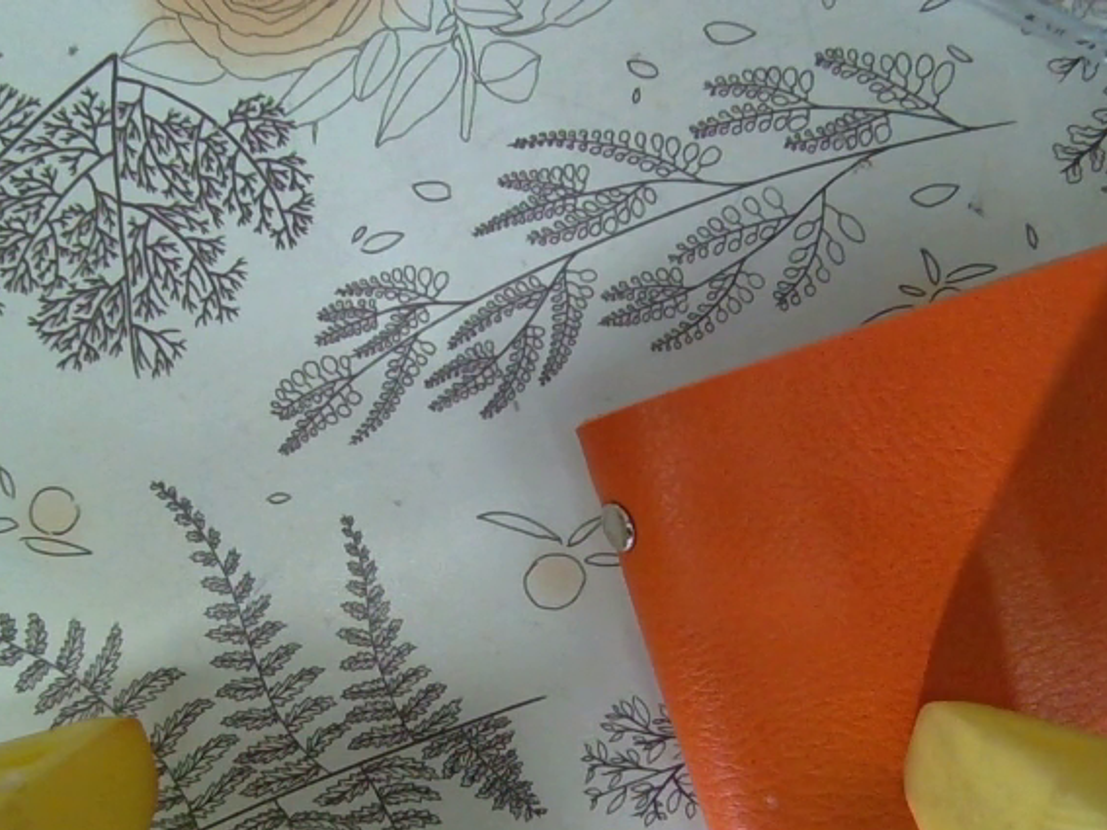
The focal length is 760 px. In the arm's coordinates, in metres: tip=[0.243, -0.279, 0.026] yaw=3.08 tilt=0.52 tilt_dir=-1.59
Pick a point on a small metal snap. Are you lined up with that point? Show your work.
Small metal snap: at (615, 522)
Going straight down, the gripper lands at: (532, 721)
Error right in the image ≈ 0.011 m
Error up in the image ≈ 0.028 m
Image right, in the arm's axes = (cos(yaw), sin(yaw)) = (cos(3.08), sin(3.08)) = (-0.998, 0.062)
Image up, in the arm's axes = (-sin(yaw), cos(yaw)) = (-0.062, -0.998)
Move = error right * image right + error up * image up = 0.011 * (-0.998, 0.062) + 0.028 * (-0.062, -0.998) = (-0.013, -0.027) m
New position = tip + move = (0.243, -0.279) + (-0.013, -0.027) = (0.230, -0.306) m
Distance to move = sqrt((-0.013)^2 + (-0.027)^2) = 0.030 m
Lined up (within 0.02 m)? 0.030 >= 0.02, so no
